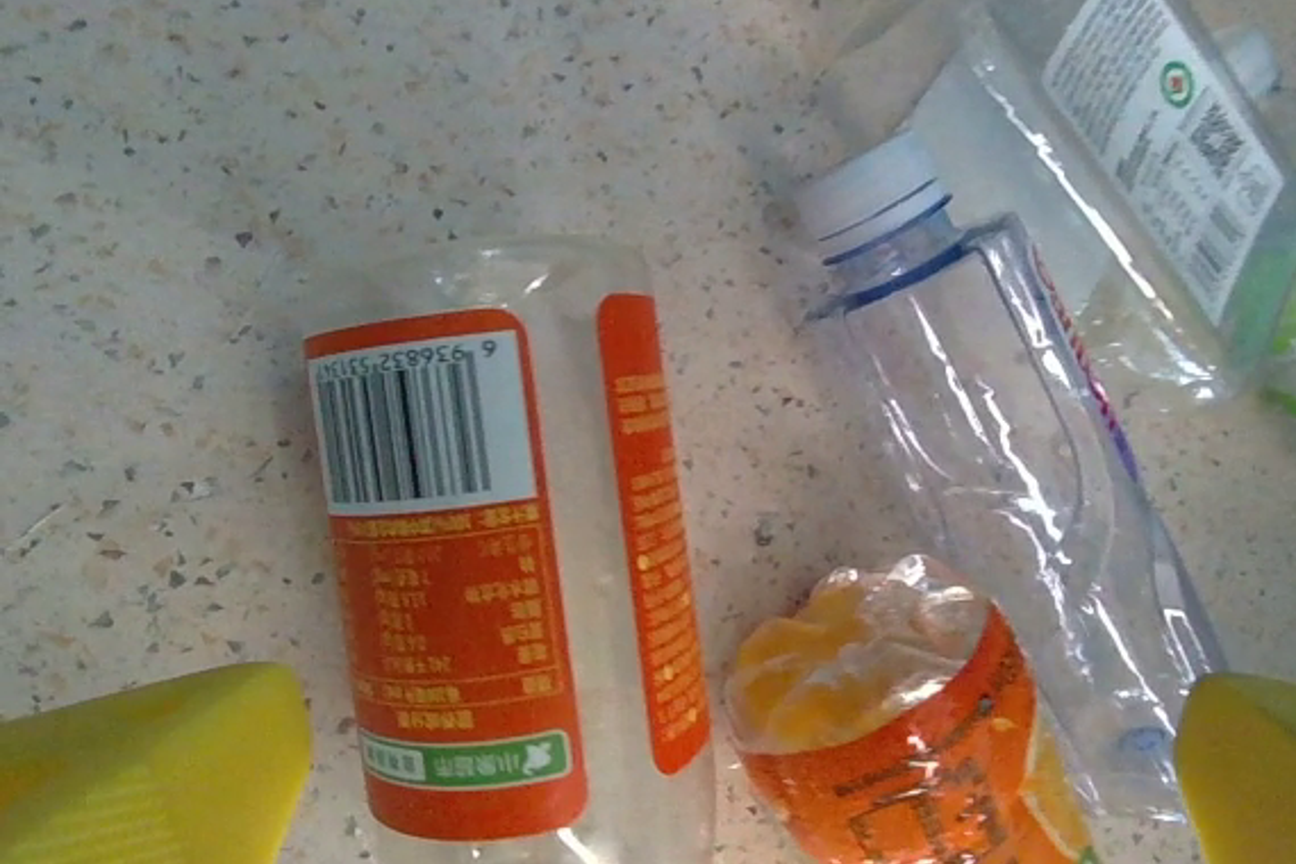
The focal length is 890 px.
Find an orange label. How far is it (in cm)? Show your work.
Pixel: (426, 419)
Edge pixels: (412, 320), (485, 838)
Size in the image = √((485 − 412)² + (838 − 320)²) = 523 px
True size ≈ 7.6 cm
Distance = focal length × true size ÷ size in the image = 890 × 7.6 ÷ 523 = 12.9 cm
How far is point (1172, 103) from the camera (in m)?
0.23
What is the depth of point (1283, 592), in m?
0.33
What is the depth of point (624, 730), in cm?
13.3
